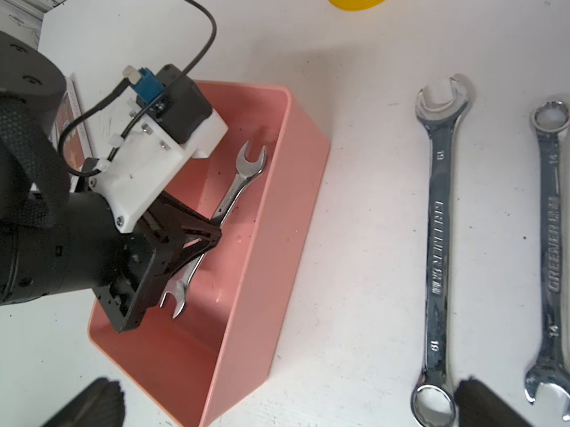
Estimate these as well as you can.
Up or down from the gripper's aim in the wrist cam: how far to the small thin wrench at x=440, y=115?
Answer: Nudge it 2.4cm up.
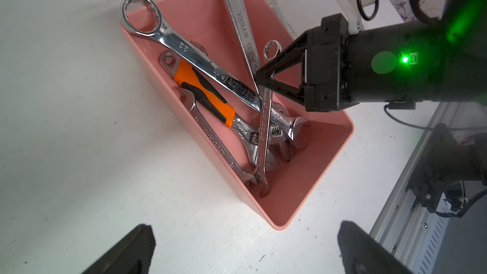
Up or down from the gripper's aim in the wrist cam: how far to the salmon-pink storage box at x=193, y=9?
Answer: Nudge it 9.4cm up.
